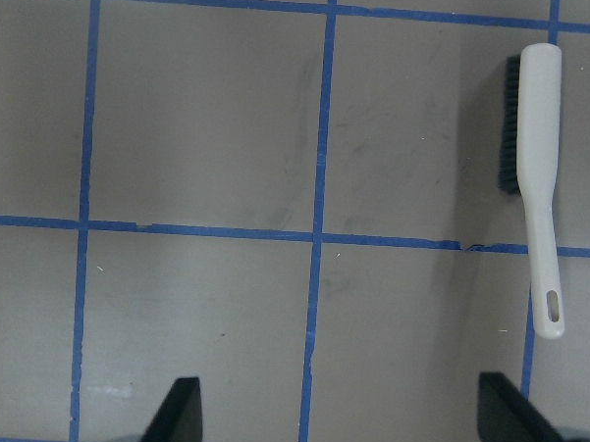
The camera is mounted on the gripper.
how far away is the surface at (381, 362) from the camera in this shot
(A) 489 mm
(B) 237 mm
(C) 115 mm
A

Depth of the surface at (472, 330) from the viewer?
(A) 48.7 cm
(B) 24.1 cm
A

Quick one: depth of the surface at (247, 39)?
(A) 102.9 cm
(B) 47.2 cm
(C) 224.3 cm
B

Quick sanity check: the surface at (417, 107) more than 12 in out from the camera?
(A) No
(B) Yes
B

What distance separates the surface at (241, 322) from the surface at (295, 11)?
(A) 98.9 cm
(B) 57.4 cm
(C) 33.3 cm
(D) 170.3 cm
C

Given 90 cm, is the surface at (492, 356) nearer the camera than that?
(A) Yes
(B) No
A

